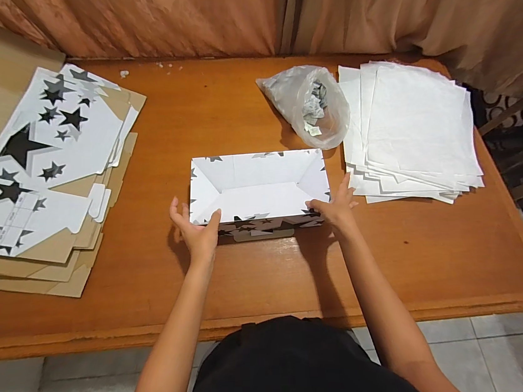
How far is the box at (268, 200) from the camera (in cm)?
52.3
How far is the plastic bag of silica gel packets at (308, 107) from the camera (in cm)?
62.4
